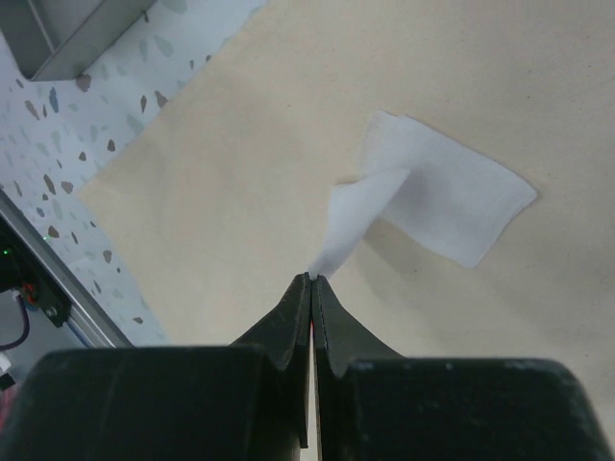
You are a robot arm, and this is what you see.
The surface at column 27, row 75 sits 0.265 metres from the camera.
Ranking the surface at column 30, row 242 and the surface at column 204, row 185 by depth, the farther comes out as the surface at column 30, row 242.
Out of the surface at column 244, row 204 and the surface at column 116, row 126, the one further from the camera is the surface at column 116, row 126.
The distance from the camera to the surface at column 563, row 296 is 0.158 metres.
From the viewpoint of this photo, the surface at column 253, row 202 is 0.230 metres away.
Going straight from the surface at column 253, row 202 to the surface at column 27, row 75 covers 0.194 metres.
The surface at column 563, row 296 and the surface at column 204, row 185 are 0.207 metres apart.
